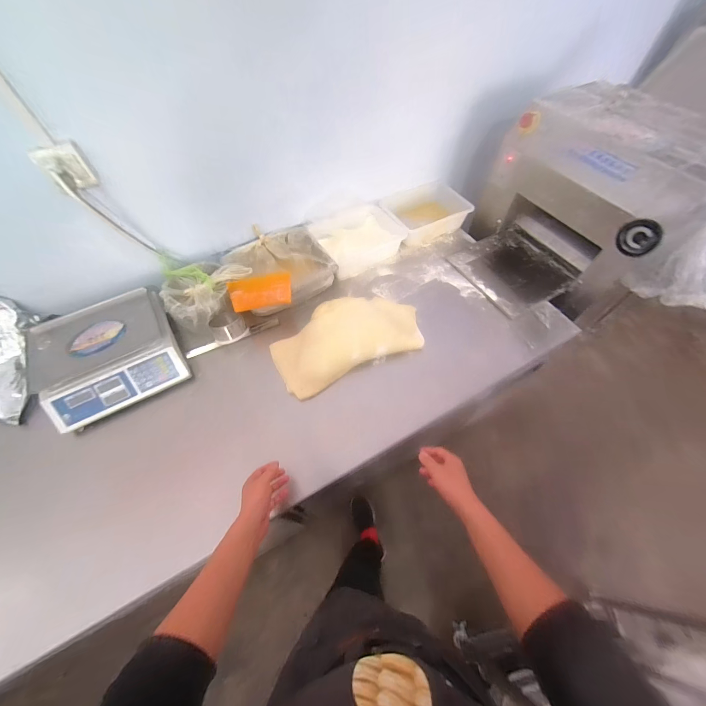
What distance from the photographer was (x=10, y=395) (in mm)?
866

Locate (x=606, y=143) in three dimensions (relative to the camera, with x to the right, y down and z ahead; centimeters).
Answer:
(74.0, -61.3, 87.9)

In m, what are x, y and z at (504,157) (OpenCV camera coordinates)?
(0.541, -0.700, 1.077)

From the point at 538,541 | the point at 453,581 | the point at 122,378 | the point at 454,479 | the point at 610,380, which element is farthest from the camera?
the point at 610,380

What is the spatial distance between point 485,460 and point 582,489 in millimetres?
432

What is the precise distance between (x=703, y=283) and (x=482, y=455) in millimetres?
1119

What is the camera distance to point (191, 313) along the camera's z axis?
3.060 feet

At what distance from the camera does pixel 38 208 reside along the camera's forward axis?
87.2 centimetres

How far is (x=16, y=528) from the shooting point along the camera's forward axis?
868mm

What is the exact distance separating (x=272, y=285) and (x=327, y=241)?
0.29 meters

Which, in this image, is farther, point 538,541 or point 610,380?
point 610,380

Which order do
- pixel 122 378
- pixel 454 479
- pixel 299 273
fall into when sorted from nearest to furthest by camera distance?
pixel 454 479 < pixel 122 378 < pixel 299 273

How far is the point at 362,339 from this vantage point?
0.90 m

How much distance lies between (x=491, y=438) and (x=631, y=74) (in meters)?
1.86

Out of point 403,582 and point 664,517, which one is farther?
point 664,517

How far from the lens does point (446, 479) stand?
1.869 ft

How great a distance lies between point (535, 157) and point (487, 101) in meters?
0.76

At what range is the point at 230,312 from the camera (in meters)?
0.91

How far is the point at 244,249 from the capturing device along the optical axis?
1049mm

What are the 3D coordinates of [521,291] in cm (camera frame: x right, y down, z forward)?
(64.9, -23.5, 115.8)

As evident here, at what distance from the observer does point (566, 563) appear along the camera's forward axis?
1.38m

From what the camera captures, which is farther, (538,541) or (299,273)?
(538,541)

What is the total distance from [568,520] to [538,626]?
137.8cm
